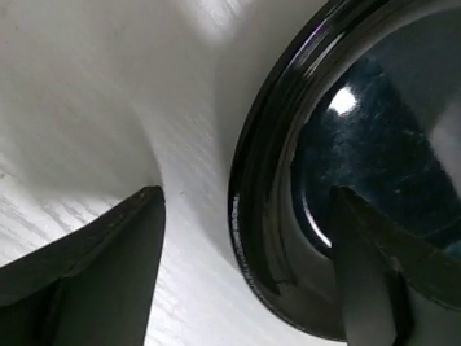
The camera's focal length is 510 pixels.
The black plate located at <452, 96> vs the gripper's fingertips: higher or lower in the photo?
higher
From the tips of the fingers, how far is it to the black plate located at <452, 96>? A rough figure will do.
7 centimeters
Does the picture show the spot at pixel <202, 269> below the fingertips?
yes
